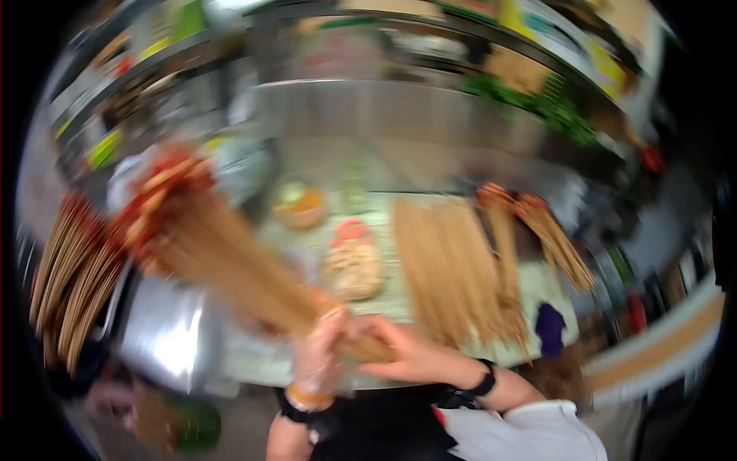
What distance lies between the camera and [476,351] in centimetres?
43.5

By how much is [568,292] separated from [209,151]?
1054mm

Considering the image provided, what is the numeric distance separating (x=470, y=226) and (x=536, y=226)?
9.77 inches

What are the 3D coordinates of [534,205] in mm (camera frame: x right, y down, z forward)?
(557, -96, 669)

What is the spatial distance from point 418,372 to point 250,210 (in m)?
0.49

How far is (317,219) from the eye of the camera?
2.017ft

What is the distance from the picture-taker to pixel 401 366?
250 millimetres

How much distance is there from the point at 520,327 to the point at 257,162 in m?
0.75

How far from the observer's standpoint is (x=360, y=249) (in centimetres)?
53.1

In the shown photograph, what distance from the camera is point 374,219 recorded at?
65.3 cm

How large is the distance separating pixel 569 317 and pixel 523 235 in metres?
0.30

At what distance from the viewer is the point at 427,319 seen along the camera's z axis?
47.3 cm

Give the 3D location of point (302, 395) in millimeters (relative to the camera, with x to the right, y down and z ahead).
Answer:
(-85, 195, 225)

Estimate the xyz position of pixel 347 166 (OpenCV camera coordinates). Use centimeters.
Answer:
(-7.1, -18.2, 62.5)

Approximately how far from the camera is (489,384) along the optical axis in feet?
0.83

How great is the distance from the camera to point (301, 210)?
0.59 meters

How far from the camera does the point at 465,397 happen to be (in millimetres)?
269
